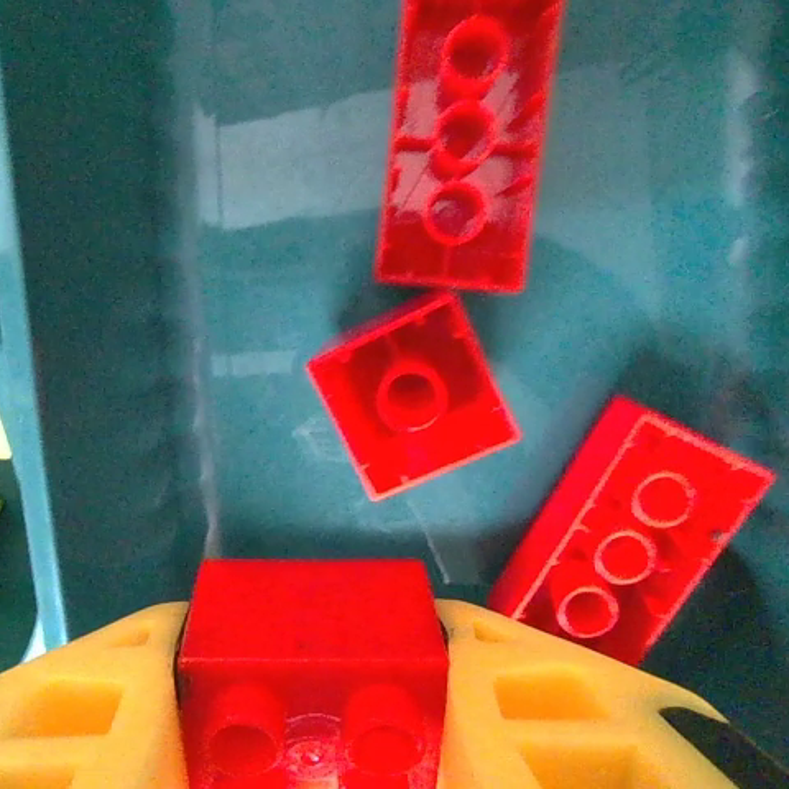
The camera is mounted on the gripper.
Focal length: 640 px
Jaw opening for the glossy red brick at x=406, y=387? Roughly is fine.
32 millimeters.
